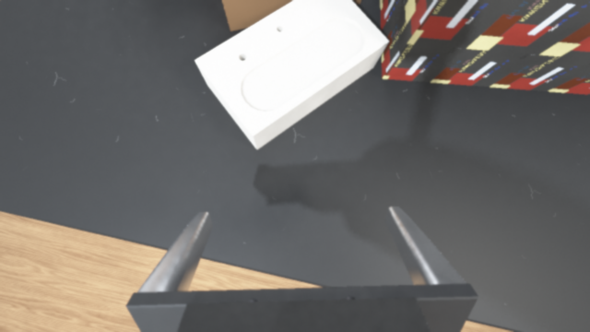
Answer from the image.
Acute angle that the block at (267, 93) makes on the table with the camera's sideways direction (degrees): 38°
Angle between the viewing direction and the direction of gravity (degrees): 13°
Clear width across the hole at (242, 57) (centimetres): 0.6 centimetres
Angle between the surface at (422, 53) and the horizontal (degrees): 90°
